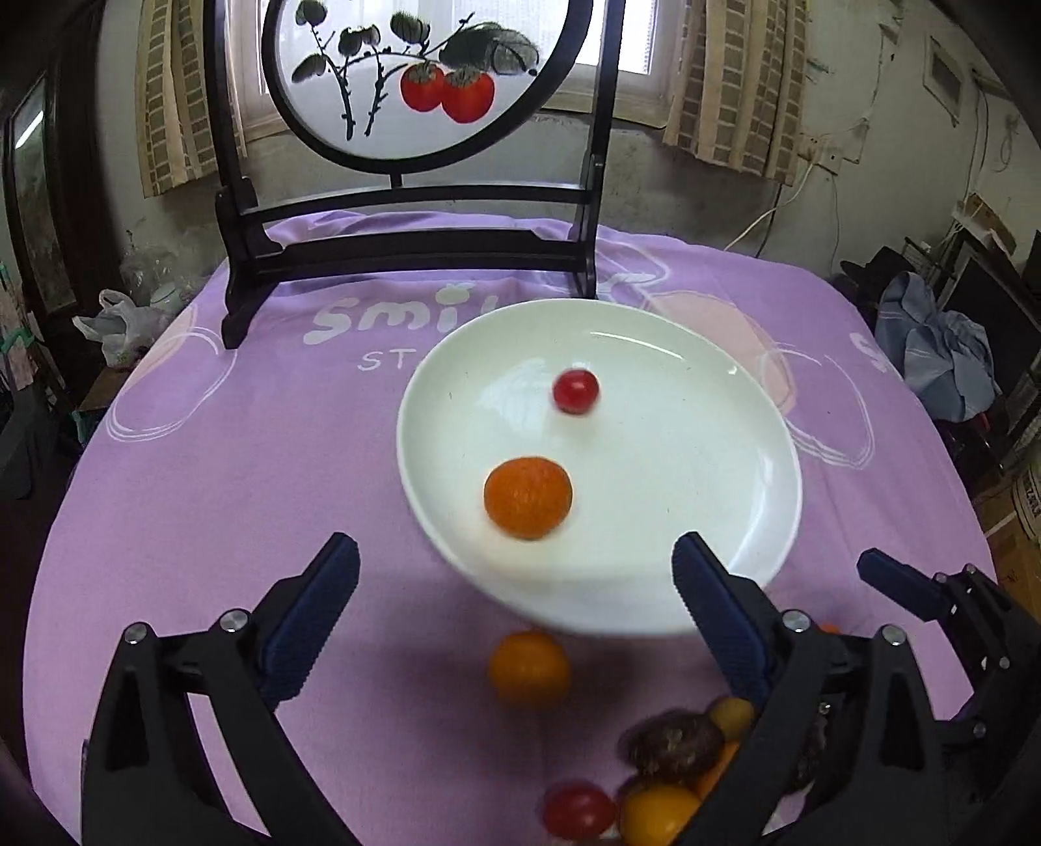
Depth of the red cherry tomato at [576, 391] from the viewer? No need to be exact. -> The camera is 26 centimeters from the red cherry tomato at [576, 391].
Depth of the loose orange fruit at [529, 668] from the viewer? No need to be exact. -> The camera is 14 centimeters from the loose orange fruit at [529, 668].
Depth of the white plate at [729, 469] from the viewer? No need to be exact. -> The camera is 24 centimeters from the white plate at [729, 469].
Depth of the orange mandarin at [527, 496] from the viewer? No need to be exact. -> The camera is 18 centimeters from the orange mandarin at [527, 496].
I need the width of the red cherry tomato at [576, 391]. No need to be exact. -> Just about 3 centimeters.
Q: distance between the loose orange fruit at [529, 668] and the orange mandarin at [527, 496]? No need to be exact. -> roughly 8 centimeters
